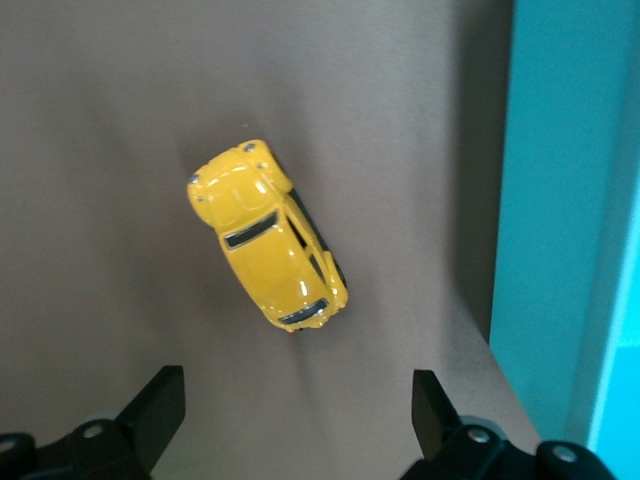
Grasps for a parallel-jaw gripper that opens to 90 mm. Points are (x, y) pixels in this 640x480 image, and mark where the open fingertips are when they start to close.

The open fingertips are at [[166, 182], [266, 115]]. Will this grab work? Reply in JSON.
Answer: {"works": false, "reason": "slips"}

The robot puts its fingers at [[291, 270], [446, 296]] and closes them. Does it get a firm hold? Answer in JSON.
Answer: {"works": false, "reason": "finger_hits_object"}

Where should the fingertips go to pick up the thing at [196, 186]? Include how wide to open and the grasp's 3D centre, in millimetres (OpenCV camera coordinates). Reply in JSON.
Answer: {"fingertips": [[226, 267], [324, 207]], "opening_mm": 63, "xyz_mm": [-26, -3, 209]}

